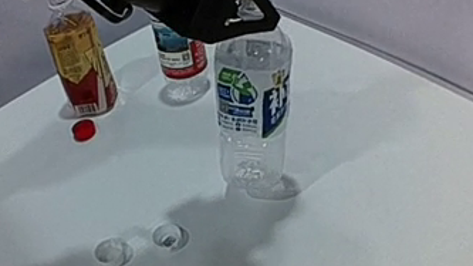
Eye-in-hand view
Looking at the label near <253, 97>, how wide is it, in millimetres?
64 mm
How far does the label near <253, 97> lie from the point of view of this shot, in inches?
16.5 in
